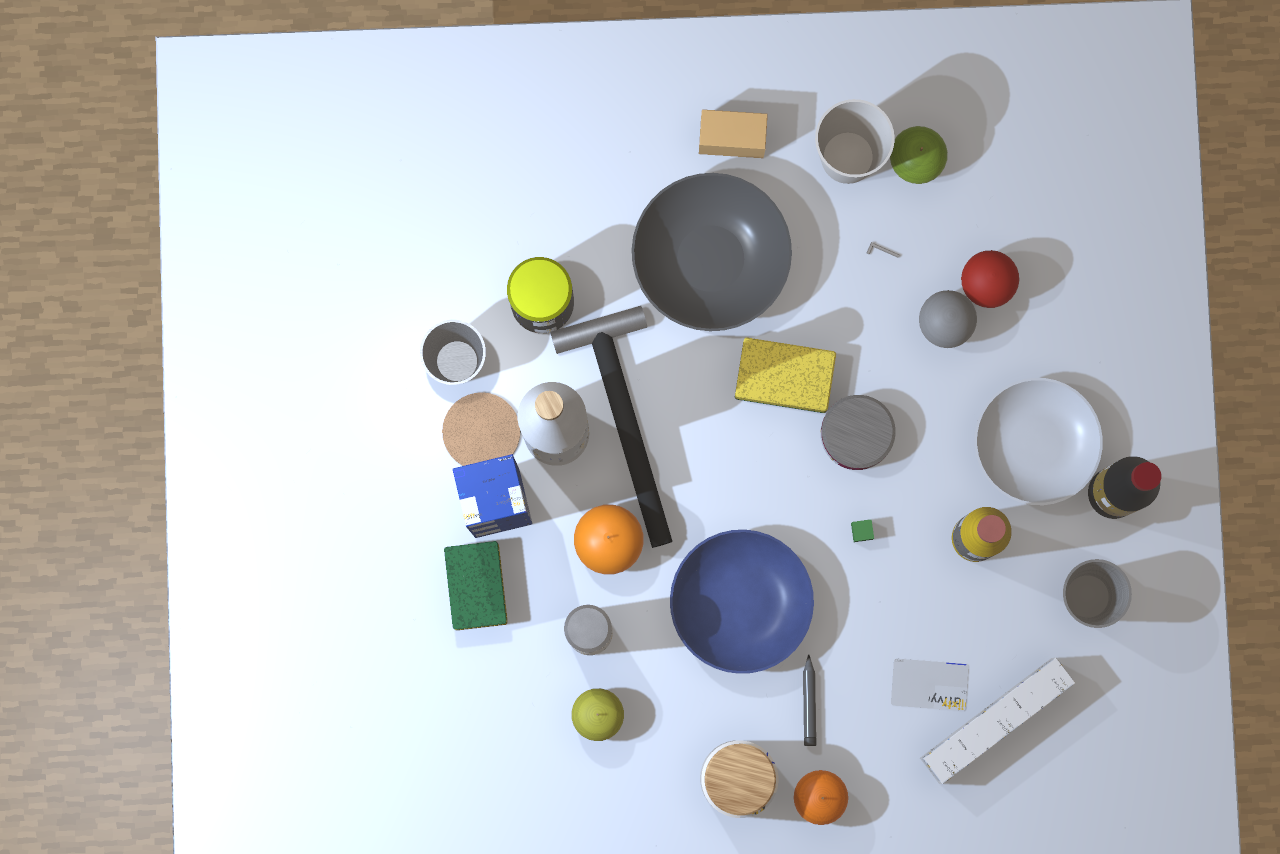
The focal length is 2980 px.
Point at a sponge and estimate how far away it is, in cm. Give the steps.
Location: (785, 375)
Endpoints: (739, 368), (831, 382)
Span in pixels = sqrt((831 - 739)^2 + (382 - 368)^2) = 93 px
Real span ≈ 10.8 cm
Distance = focal length * real span / span in pixels = 2980 * 10.8 / 93 = 346.1 cm
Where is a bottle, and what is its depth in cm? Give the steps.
Location: (981, 534)
Endpoints: (970, 512), (992, 556)
Span in pixels = sqrt((992 - 970)^2 + (556 - 512)^2) = 49 px
Real span ≈ 5.6 cm
Distance = focal length * real span / span in pixels = 2980 * 5.6 / 49 = 340.6 cm
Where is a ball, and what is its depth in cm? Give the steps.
Location: (947, 319)
Endpoints: (927, 339), (967, 299)
Span in pixels = sqrt((967 - 927)^2 + (339 - 299)^2) = 57 px
Real span ≈ 6.5 cm
Distance = focal length * real span / span in pixels = 2980 * 6.5 / 57 = 339.8 cm
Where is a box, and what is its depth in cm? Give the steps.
Location: (733, 133)
Endpoints: (700, 131), (765, 136)
Span in pixels = sqrt((765 - 700)^2 + (136 - 131)^2) = 65 px
Real span ≈ 7.6 cm
Distance = focal length * real span / span in pixels = 2980 * 7.6 / 65 = 348.4 cm
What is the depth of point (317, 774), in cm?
342.2
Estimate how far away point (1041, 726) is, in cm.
342.8
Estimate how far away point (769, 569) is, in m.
3.439
